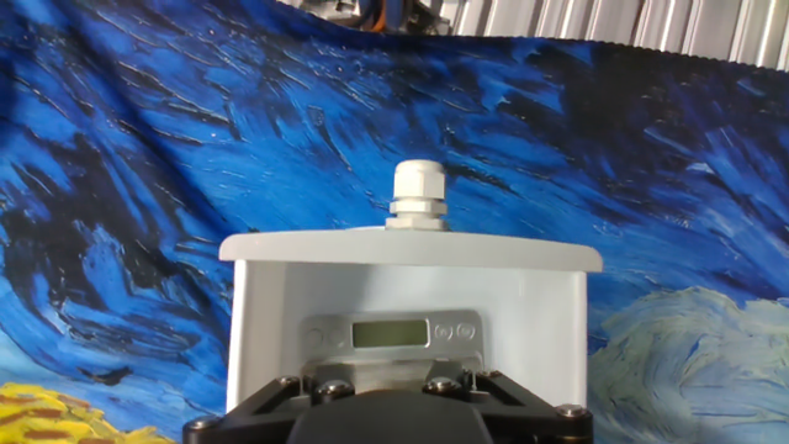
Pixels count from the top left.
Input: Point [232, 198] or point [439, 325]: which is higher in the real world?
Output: point [439, 325]
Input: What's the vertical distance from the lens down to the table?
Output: 43.0 cm
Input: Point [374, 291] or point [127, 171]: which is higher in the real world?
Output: point [374, 291]
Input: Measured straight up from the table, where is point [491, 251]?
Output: 18.7 cm
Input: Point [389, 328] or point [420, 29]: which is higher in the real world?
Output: point [389, 328]
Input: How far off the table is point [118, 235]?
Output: 0.0 cm
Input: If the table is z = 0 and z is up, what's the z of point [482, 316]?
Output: 11.1 cm
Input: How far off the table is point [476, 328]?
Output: 11.5 cm
